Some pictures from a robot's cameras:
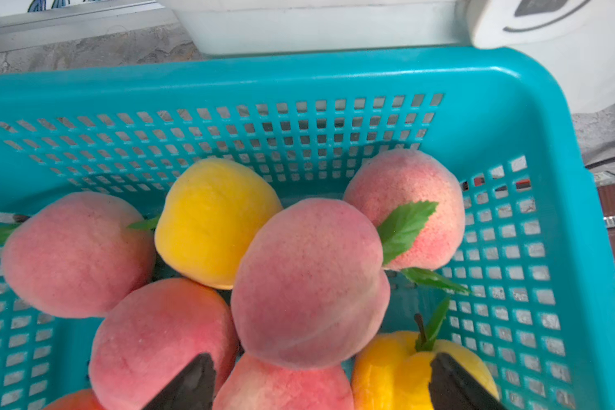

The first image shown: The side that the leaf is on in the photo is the right.
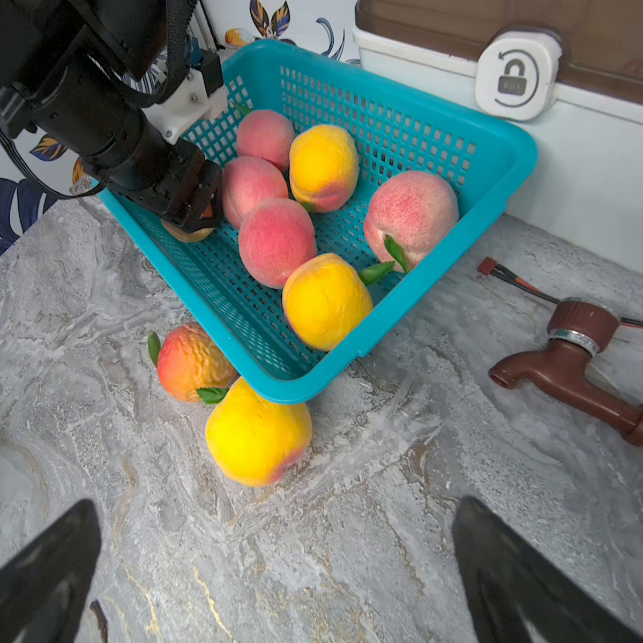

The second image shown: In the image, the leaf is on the left.
